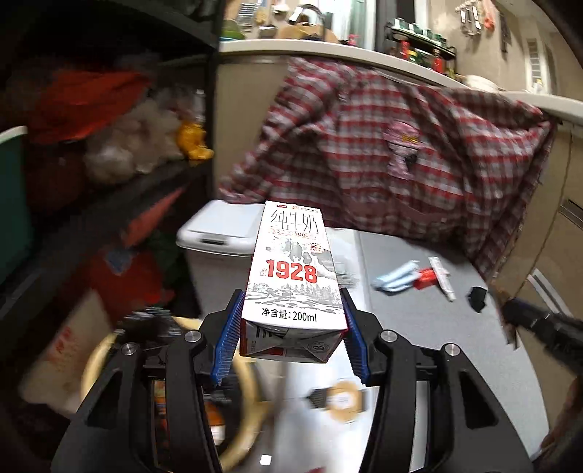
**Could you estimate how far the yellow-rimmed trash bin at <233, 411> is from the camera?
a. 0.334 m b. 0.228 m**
b. 0.228 m

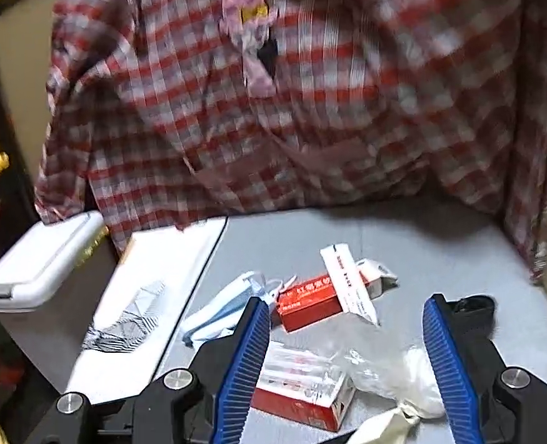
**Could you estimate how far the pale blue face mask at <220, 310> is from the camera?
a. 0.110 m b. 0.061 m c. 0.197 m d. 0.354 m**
d. 0.354 m

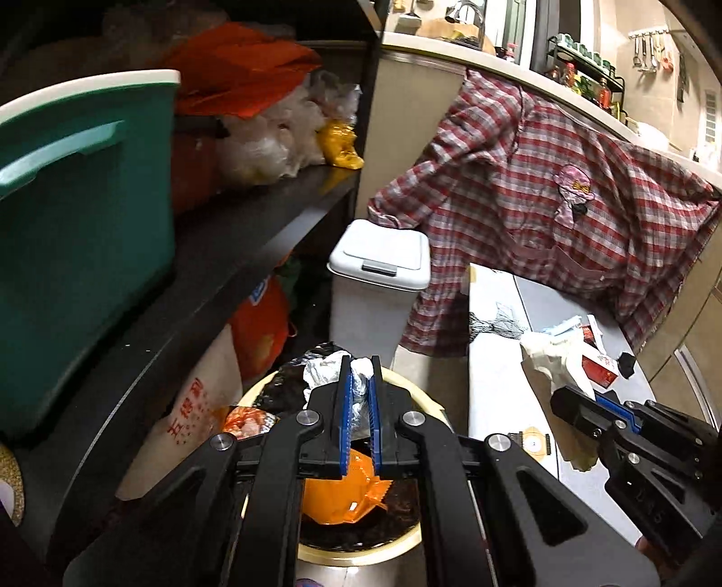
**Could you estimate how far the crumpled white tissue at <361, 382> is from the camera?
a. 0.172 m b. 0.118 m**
b. 0.118 m

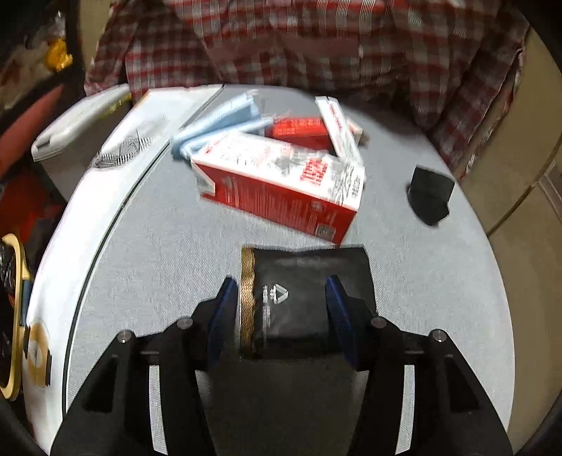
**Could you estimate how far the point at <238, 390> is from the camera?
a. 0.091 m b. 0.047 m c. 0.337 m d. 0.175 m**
a. 0.091 m

